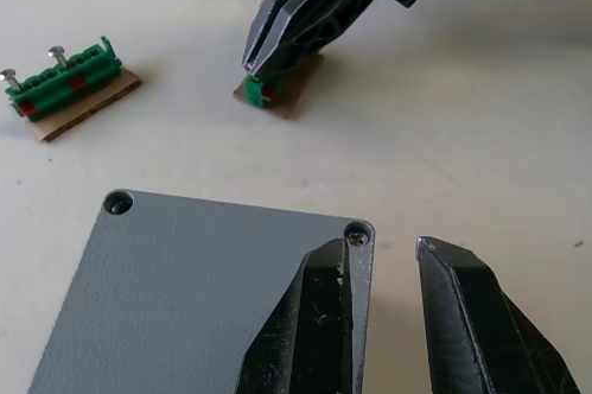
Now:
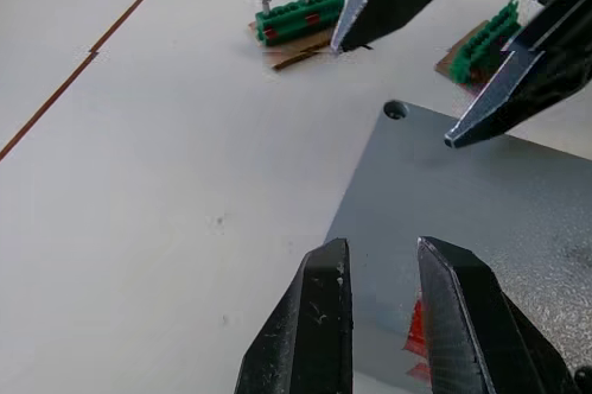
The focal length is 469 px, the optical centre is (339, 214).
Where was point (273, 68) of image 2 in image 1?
[43, 140]
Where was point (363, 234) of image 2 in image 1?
[78, 367]
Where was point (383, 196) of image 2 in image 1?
[102, 314]
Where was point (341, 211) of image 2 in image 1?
[53, 345]
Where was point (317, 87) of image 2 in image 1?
[95, 156]
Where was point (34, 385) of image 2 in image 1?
out of view
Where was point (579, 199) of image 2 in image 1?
hidden
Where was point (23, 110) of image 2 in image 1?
out of view
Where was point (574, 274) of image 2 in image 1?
hidden
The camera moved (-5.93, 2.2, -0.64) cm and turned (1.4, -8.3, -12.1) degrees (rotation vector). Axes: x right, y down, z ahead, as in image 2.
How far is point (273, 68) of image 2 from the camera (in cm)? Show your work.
Same point in image 1: (43, 140)
Lens distortion: small
With the camera's turn undone = (43, 140) rotated by (-1.4, 8.3, 12.1) degrees = (150, 108)
Disparity in x = 150 - 273 = -123 px
Pixels from centre = 150 - 339 = -189 px
Depth = (focal length · move right - pixels from centre · move ahead) / disparity = (469 · (-5.93) - (-189) · (-0.64)) / (-123) = (-2781.17 - 120.96) / (-123) = -2902.13 / (-123) = 23.6 cm
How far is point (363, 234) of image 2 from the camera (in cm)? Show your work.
Same point in image 1: (78, 367)
Lens distortion: small
With the camera's turn undone = (78, 367) rotated by (-1.4, 8.3, 12.1) degrees = (134, 321)
Disparity in x = 134 - 363 = -229 px
Pixels from centre = 134 - 339 = -205 px
Depth = (focal length · move right - pixels from centre · move ahead) / disparity = (469 · (-5.93) - (-205) · (-0.64)) / (-229) = (-2781.17 - 131.2) / (-229) = -2912.37 / (-229) = 12.7 cm
